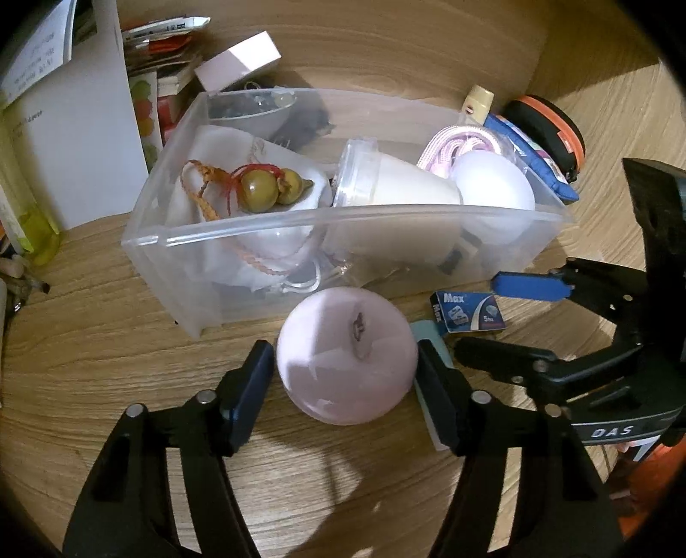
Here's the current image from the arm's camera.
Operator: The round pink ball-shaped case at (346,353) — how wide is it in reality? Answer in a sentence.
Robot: The round pink ball-shaped case at (346,353) measures 56 mm across.
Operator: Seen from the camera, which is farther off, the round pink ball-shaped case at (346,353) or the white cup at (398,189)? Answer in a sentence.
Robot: Between the round pink ball-shaped case at (346,353) and the white cup at (398,189), the more distant from the lens is the white cup.
